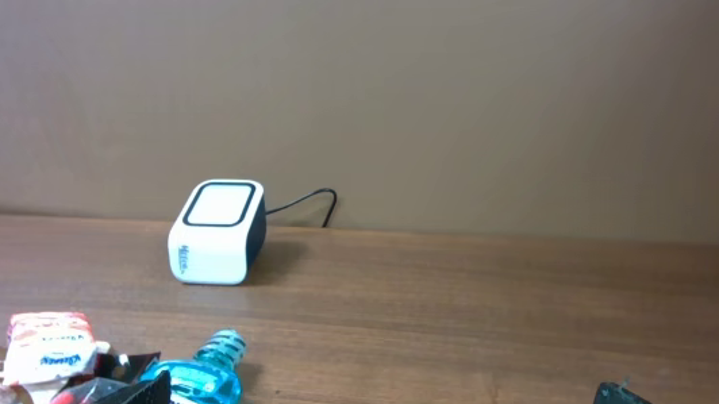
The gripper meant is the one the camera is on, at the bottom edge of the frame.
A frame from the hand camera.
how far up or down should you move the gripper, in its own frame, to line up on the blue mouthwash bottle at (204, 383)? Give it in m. Down: 0.146 m
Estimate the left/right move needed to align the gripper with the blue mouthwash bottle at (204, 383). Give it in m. Left: 0.124 m
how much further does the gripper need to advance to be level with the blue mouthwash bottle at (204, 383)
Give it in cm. About 16.5 cm
